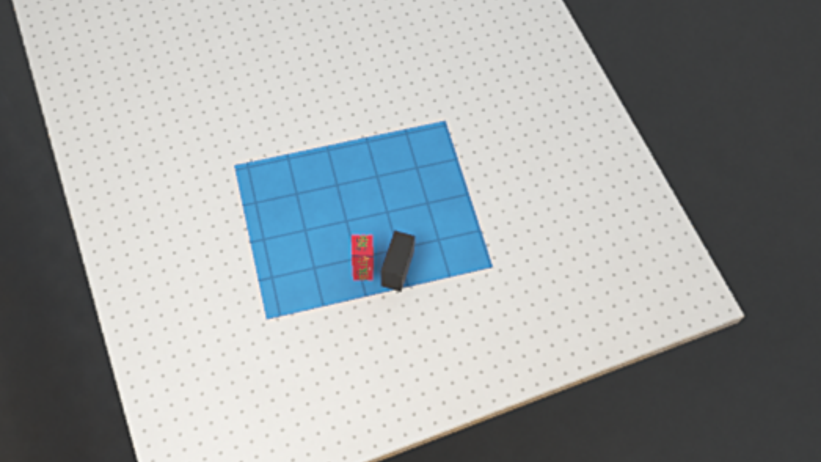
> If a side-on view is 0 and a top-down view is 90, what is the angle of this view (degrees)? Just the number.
64
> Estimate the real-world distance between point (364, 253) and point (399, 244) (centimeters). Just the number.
6
